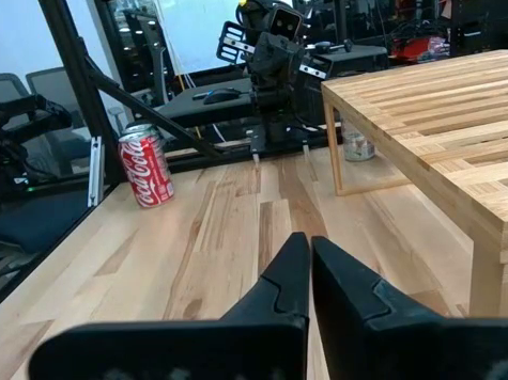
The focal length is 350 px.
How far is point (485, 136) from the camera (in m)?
0.189
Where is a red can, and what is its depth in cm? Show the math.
Pixel: (144, 165)
Edges: (125, 171), (165, 159)
Size in pixels = √((165 - 125)² + (171 - 159)²) = 42 px
Real size ≈ 6.8 cm
Depth = focal length · real size / size in pixels = 350 · 6.8 / 42 = 56.7 cm
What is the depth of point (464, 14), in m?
2.131
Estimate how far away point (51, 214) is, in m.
0.655
